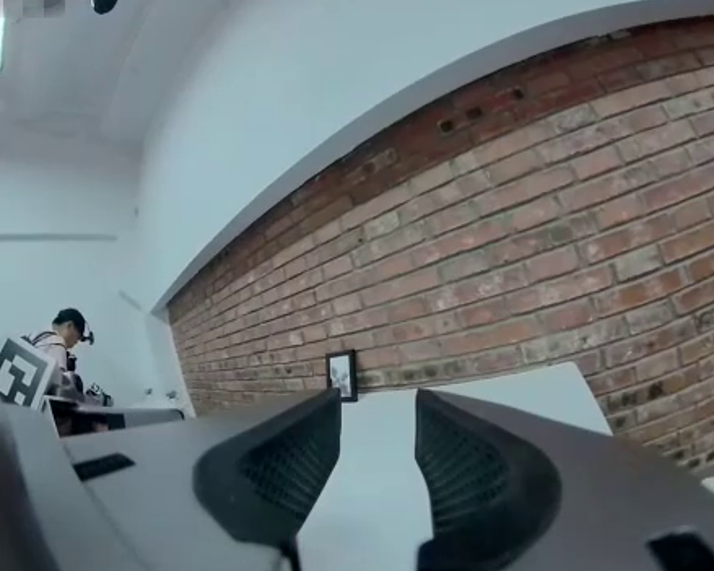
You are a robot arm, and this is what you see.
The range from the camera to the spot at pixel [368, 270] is 68 cm.
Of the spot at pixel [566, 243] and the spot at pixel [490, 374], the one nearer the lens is the spot at pixel [566, 243].
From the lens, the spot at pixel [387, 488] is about 30 cm away.
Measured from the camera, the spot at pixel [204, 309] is 134 cm away.
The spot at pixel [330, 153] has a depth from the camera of 62 cm.
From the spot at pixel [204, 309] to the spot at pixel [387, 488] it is 141 cm.
